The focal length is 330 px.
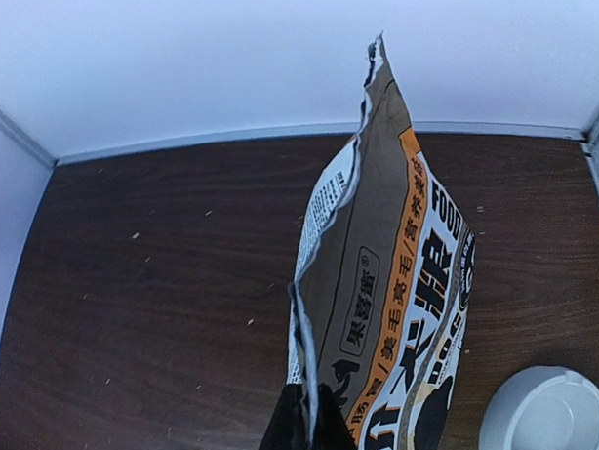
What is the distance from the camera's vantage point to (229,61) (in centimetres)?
42.3

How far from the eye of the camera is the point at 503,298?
13.58 inches

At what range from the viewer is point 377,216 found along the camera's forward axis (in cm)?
12.1

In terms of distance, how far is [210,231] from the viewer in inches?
18.61

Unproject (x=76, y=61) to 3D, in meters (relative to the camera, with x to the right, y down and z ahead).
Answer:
(-0.368, -0.268, 0.413)

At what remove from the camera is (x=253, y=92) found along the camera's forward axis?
47.4 centimetres

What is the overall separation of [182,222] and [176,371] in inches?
8.79

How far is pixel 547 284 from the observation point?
0.336 meters

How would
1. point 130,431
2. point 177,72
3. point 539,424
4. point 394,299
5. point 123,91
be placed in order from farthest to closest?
point 123,91 → point 177,72 → point 130,431 → point 539,424 → point 394,299

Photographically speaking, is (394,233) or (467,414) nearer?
(394,233)

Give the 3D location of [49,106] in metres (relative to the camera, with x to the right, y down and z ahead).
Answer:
(-0.511, -0.238, 0.511)

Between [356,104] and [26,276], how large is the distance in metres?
0.729

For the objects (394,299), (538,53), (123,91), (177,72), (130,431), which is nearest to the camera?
(394,299)

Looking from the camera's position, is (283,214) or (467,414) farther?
(283,214)

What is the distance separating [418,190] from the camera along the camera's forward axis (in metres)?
0.149

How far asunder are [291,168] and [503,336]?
373 mm

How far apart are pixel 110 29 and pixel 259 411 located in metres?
0.552

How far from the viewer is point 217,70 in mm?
440

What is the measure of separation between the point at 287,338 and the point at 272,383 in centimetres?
5.9

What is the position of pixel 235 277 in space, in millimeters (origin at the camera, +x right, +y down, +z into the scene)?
(-85, 70, 434)

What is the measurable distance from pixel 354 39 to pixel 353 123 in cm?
15.5

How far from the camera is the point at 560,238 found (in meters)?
0.353

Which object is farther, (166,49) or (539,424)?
(166,49)
